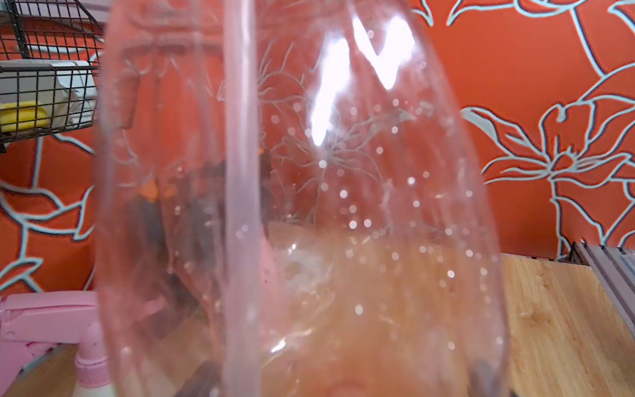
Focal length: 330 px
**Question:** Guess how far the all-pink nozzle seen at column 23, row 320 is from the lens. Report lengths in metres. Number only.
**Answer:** 0.208

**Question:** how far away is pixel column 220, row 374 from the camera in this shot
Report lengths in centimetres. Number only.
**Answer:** 9.6

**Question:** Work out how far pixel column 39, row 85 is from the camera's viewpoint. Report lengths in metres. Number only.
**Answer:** 0.290

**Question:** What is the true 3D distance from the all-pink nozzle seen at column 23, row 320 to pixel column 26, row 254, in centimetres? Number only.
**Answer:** 31.1

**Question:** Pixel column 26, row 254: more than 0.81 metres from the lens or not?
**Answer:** No

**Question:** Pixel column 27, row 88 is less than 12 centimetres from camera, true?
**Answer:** No

